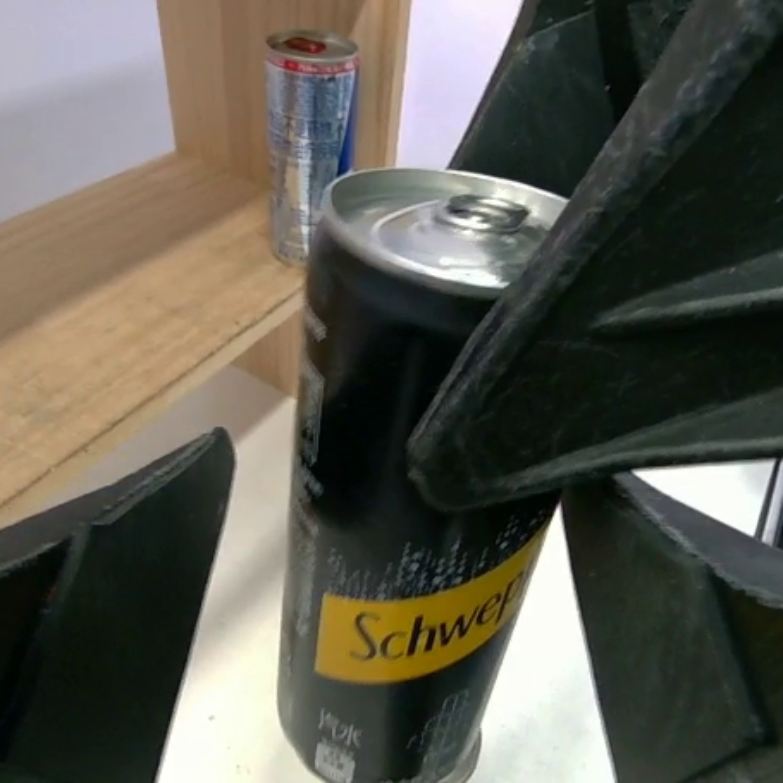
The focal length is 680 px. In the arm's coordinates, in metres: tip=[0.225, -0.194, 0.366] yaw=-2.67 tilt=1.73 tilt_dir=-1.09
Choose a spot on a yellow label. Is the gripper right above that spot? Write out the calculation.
Yellow label: at (374, 641)
Where the gripper would land: (392, 454)
Error right in the picture: about -0.001 m
Error up in the picture: about -0.038 m
Picture right, in the arm's axes = (cos(yaw), sin(yaw)) = (cos(-2.67), sin(-2.67)) = (-0.891, -0.454)
Picture up, in the arm's axes = (-sin(yaw), cos(yaw)) = (0.454, -0.891)
Move = error right * picture right + error up * picture up = -0.001 * (-0.891, -0.454) + (-0.038) * (0.454, -0.891) = (-0.016, 0.034) m
Goal = tip + move = (0.225, -0.194) + (-0.016, 0.034) = (0.209, -0.160) m
Distance to move = sqrt((-0.016)^2 + 0.034^2) = 0.038 m
Lined up (within 0.02 m)? 0.038 >= 0.02, so no
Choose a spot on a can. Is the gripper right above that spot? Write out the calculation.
Can: at (312, 90)
Where the gripper would land: (392, 454)
Error right in the picture: about -0.054 m
Error up in the picture: about 0.279 m
Picture right, in the arm's axes = (cos(yaw), sin(yaw)) = (cos(-2.67), sin(-2.67)) = (-0.891, -0.454)
Picture up, in the arm's axes = (-sin(yaw), cos(yaw)) = (0.454, -0.891)
Move = error right * picture right + error up * picture up = -0.054 * (-0.891, -0.454) + 0.279 * (0.454, -0.891) = (0.175, -0.224) m
Goal = tip + move = (0.225, -0.194) + (0.175, -0.224) = (0.400, -0.418) m
Distance to move = sqrt(0.175^2 + (-0.224)^2) = 0.284 m
Lined up (within 0.02 m)? 0.284 >= 0.02, so no
